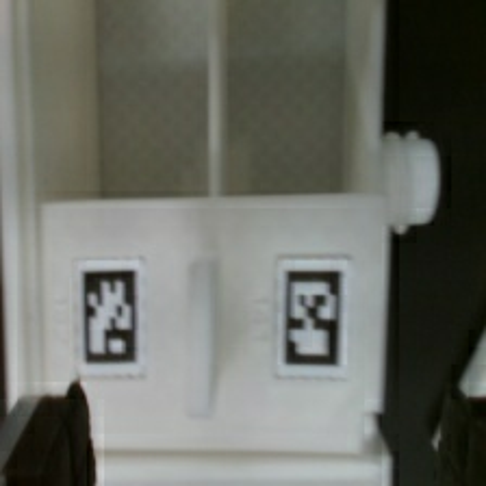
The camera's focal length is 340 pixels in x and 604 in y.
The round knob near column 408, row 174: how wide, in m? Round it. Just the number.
0.02
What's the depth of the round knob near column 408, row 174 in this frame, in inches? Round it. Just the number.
5
